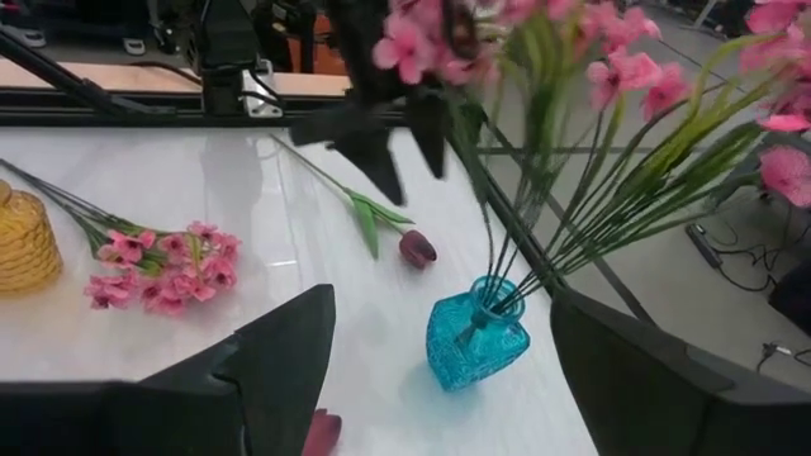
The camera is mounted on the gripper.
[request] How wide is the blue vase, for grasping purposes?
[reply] Something like 3.1 in.
